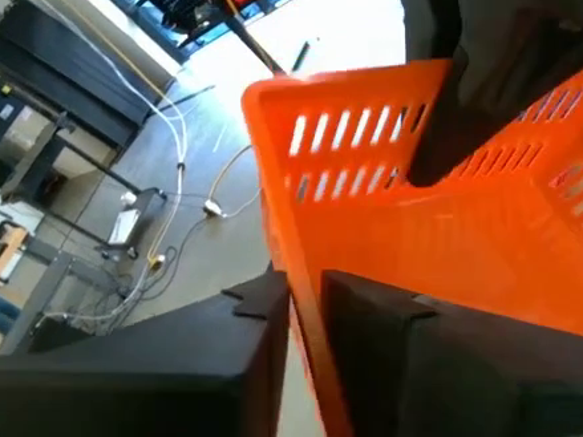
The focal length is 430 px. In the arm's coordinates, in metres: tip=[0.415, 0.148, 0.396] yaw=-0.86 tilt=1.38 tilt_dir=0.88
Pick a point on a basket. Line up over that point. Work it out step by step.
Basket: at (541, 239)
Spot straight below the gripper: (304, 292)
Gap right in the picture ≈ 0.060 m
Gap up in the picture ≈ 0.065 m
Picture right, in the arm's axes = (cos(yaw), sin(yaw)) = (cos(-0.86), sin(-0.86)) = (0.652, -0.758)
Picture up, in the arm's axes = (-sin(yaw), cos(yaw)) = (0.758, 0.652)
Move = gap right × picture right + gap up × picture up = 0.060 × (0.652, -0.758) + 0.065 × (0.758, 0.652) = (0.088, -0.003) m
Target = tip + move = (0.415, 0.148) + (0.088, -0.003) = (0.503, 0.145) m
Distance to move = √(0.088² + (-0.003)²) = 0.088 m
Lined up already (within 0.02 m)? 0.088 ≥ 0.02, so no
